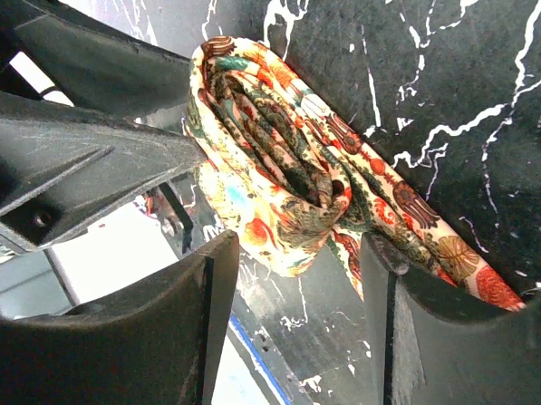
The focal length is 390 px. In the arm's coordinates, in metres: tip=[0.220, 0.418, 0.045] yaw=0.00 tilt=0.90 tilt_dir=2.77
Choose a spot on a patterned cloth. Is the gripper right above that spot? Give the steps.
Patterned cloth: pixel (302, 189)
Going straight down, the gripper lands at: (297, 238)
Error right in the image ~ -0.003 m
Error up in the image ~ 0.017 m
Image right, in the arm's axes = (cos(yaw), sin(yaw)) = (cos(0.00), sin(0.00)) = (1.000, 0.000)
Image up, in the arm's axes = (-sin(yaw), cos(yaw)) = (0.000, 1.000)
Move = error right * image right + error up * image up = -0.003 * (1.000, 0.000) + 0.017 * (0.000, 1.000) = (-0.003, 0.017) m
New position = tip + move = (0.220, 0.418) + (-0.003, 0.017) = (0.217, 0.435) m
Distance to move = sqrt((-0.003)**2 + 0.017**2) = 0.017 m
Lined up (within 0.02 m)? 0.017 < 0.02, so yes
